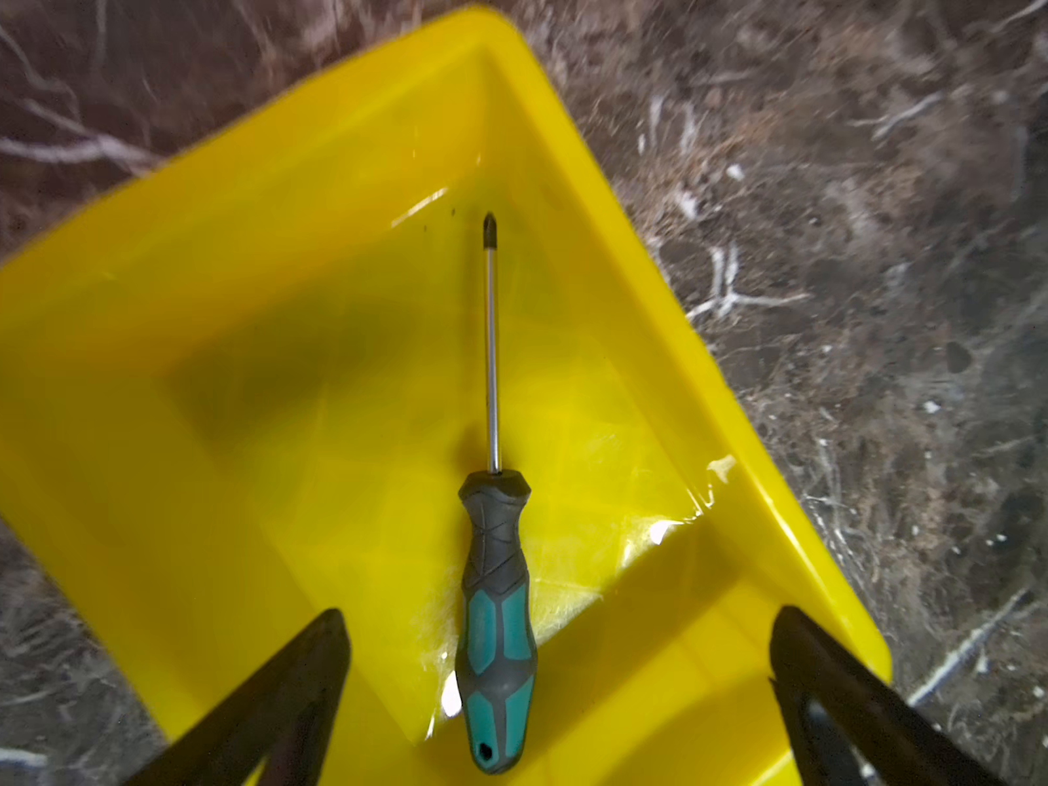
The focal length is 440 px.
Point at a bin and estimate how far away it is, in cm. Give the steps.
Pixel: (145, 287)
Edges: (130, 681), (699, 339)
Apparent span = √((699 − 130)² + (681 − 339)²) = 664 px
True span ≈ 17.2 cm
Distance from the camera = focal length × true span ÷ apparent span = 440 × 17.2 ÷ 664 = 11.4 cm
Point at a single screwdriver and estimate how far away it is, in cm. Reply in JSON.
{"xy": [494, 612], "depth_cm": 16.0}
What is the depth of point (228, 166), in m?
0.114
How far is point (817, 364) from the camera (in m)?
0.227
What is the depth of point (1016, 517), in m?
0.245
